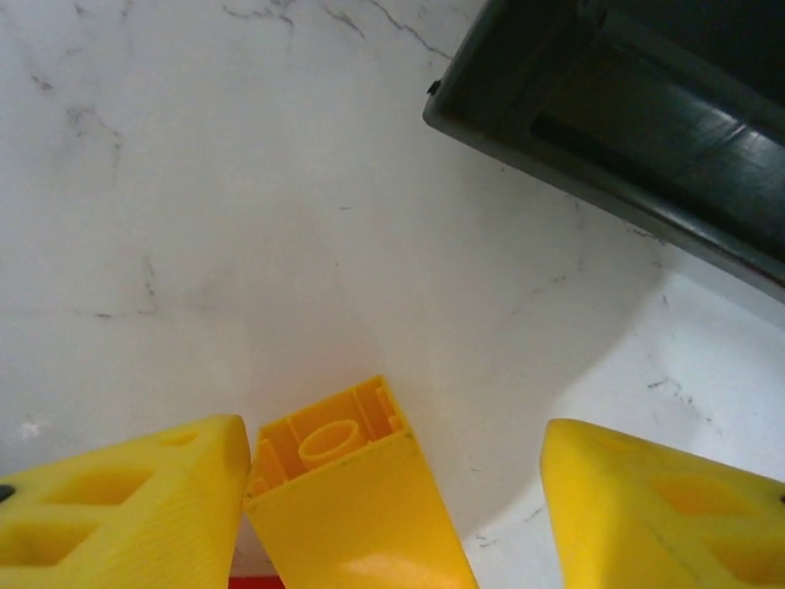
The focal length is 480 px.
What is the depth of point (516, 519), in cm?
12.7
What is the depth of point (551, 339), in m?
0.12
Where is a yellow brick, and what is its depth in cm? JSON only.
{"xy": [350, 492], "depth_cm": 8.2}
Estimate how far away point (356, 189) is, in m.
0.11
